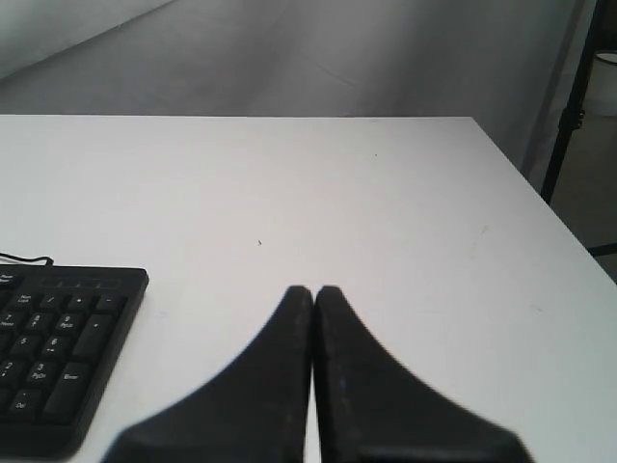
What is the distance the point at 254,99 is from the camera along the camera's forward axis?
927 mm

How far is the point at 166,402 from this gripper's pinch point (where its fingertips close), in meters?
0.23

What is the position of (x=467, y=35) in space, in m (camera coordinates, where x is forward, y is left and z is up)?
(0.860, -0.286, 0.318)

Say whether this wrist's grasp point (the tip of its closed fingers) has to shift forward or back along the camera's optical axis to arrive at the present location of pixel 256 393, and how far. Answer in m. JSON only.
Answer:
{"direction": "back", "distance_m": 0.052}

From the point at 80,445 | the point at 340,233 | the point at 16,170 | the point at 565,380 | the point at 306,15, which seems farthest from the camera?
the point at 306,15

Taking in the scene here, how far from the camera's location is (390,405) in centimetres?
6.4

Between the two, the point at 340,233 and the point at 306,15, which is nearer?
the point at 340,233

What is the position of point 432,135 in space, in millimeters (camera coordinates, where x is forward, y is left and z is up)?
(685, -180, 111)

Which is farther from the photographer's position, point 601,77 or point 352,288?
point 601,77

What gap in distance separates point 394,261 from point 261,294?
12.8 centimetres

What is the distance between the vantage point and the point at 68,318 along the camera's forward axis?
340 millimetres

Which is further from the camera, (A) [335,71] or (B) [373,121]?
(A) [335,71]

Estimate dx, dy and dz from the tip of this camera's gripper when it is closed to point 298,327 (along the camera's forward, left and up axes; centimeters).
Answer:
(-2.8, 0.3, 1.1)

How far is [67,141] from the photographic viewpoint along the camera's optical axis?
24.41 inches

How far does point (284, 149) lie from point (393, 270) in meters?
0.27

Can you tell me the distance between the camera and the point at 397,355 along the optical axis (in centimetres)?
34.8

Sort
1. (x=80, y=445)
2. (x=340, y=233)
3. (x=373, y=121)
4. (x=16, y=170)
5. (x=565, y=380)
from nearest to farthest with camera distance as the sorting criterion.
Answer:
(x=80, y=445) < (x=565, y=380) < (x=340, y=233) < (x=16, y=170) < (x=373, y=121)

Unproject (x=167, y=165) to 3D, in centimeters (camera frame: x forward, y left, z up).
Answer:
(57.6, 17.0, 5.7)

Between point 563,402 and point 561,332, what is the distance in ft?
0.23

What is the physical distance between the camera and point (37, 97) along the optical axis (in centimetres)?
86.5

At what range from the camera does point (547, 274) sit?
17.00 inches

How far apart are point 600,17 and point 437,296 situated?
707 millimetres

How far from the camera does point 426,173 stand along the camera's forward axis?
1.921 feet

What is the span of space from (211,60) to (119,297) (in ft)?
2.02

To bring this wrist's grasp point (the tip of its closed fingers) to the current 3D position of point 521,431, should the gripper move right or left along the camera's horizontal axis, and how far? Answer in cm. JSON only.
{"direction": "right", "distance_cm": 13.3}

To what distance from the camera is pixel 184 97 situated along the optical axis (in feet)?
2.98

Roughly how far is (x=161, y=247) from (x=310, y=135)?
0.30 metres
